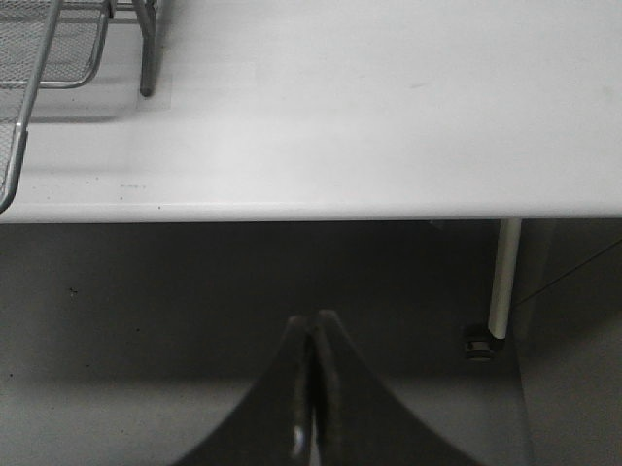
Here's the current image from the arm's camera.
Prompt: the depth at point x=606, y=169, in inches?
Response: 15.8 in

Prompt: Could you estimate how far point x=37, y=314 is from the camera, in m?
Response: 1.108 m

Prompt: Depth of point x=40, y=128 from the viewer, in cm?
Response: 41.3 cm

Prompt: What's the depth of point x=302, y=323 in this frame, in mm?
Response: 108 mm

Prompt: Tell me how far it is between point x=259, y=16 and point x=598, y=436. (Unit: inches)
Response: 27.8 in

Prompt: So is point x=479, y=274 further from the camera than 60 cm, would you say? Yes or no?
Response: yes

